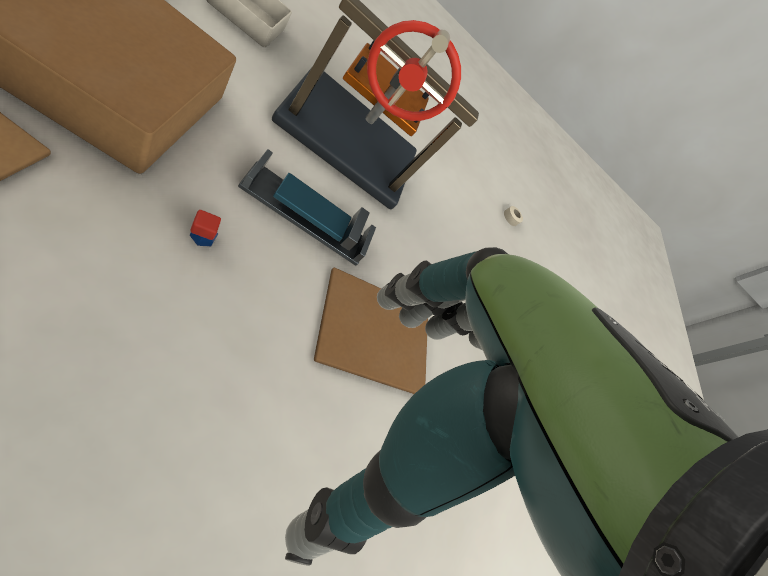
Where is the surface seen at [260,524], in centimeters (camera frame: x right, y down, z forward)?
(-11.1, 21.3, 36.8)

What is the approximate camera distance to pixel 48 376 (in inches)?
12.78

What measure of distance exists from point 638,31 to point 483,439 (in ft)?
5.39

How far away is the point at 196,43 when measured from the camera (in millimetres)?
463

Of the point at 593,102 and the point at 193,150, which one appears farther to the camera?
the point at 593,102

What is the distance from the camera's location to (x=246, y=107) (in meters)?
0.56

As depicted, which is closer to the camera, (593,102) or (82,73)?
(82,73)

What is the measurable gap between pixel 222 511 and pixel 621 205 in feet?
4.67

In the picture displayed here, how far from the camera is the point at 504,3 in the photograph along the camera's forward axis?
51.55 inches

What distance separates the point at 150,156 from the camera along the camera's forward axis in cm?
42.2

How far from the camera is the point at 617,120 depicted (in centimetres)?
149.0

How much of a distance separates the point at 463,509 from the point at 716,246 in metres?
1.91

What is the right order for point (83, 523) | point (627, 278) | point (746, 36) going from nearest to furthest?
point (83, 523), point (627, 278), point (746, 36)

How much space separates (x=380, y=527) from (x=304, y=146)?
0.56 meters

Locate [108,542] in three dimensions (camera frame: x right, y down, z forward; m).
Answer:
(-0.206, 0.190, 0.306)

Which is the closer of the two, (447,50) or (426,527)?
(447,50)

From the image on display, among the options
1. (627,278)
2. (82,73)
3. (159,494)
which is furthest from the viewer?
(627,278)

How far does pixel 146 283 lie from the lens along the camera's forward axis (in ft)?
1.30

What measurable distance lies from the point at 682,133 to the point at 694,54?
0.27m

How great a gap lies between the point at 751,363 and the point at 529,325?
2409mm

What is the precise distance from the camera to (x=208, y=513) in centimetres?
34.9

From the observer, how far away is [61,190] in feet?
1.26

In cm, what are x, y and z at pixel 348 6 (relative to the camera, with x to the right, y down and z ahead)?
(-4.0, -31.4, 45.6)
